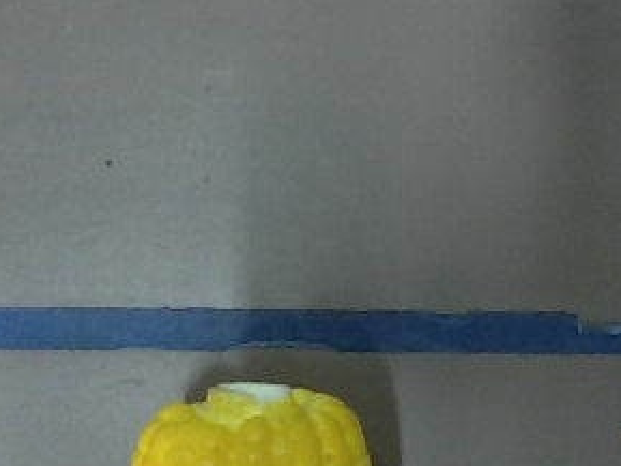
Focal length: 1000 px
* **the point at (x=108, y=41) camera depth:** 238mm
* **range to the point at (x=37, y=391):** 243mm
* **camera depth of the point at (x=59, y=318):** 242mm
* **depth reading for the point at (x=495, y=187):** 234mm
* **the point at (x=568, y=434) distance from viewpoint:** 235mm
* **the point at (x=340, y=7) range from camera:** 234mm
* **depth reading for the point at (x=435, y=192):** 235mm
